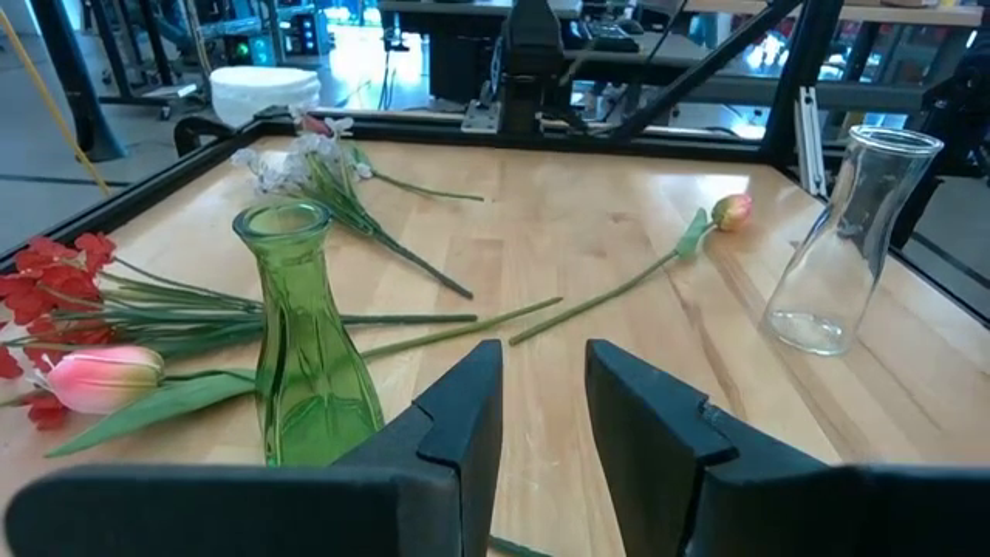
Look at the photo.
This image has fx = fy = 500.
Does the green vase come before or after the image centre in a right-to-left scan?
after
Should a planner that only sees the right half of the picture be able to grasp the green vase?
no
